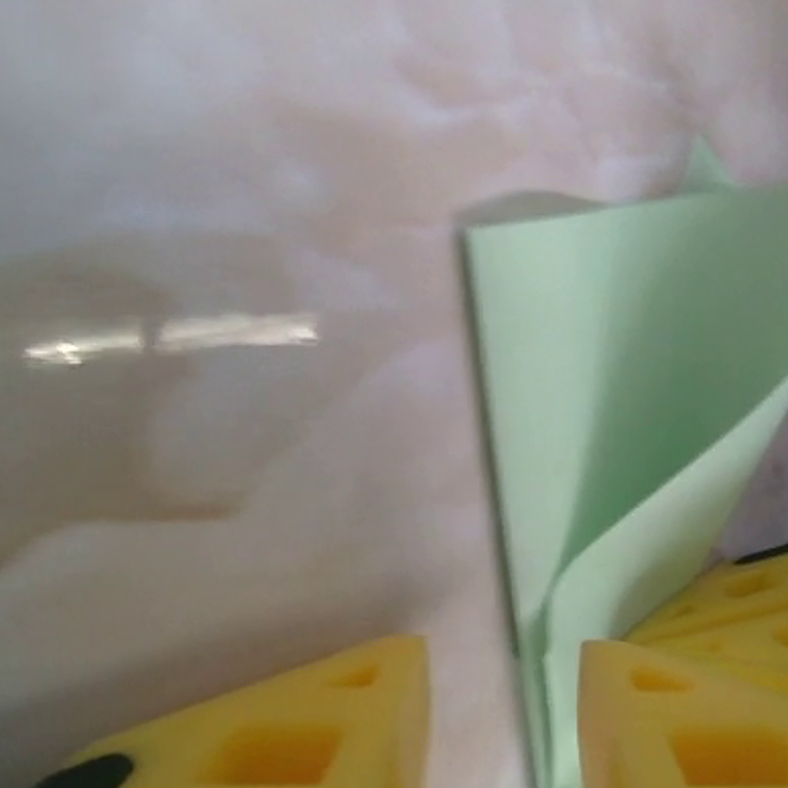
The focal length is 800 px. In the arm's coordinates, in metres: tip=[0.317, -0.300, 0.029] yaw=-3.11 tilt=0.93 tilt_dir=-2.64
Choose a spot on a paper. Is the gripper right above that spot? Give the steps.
Paper: at (654, 358)
Spot straight below the gripper: (428, 647)
Gap right in the image: about 0.050 m
Gap up in the image: about 0.035 m
Image right, in the arm's axes = (cos(yaw), sin(yaw)) = (cos(-3.11), sin(-3.11)) = (-1.000, -0.032)
Image up, in the arm's axes = (-sin(yaw), cos(yaw)) = (0.032, -1.000)
Move = gap right * image right + gap up * image up = 0.050 * (-1.000, -0.032) + 0.035 * (0.032, -1.000) = (-0.049, -0.037) m
Goal = tip + move = (0.317, -0.300) + (-0.049, -0.037) = (0.268, -0.337) m
Length of the move = sqrt((-0.049)^2 + (-0.037)^2) = 0.061 m
Lined up (within 0.02 m)? 0.061 >= 0.02, so no
